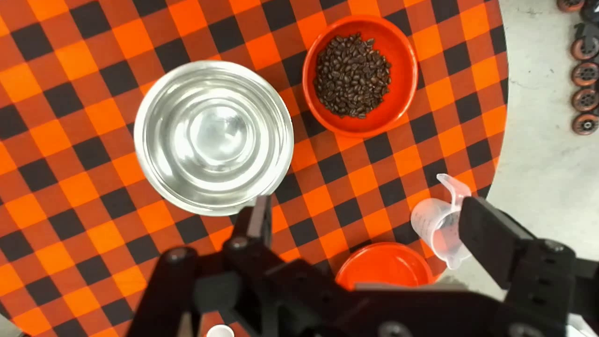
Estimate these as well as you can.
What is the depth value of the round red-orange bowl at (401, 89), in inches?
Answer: 20 in
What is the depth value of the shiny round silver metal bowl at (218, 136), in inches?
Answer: 19 in
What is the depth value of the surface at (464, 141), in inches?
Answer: 22 in
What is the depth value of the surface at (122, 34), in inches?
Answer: 18 in
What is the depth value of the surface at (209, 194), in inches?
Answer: 18 in
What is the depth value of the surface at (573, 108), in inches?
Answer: 56 in
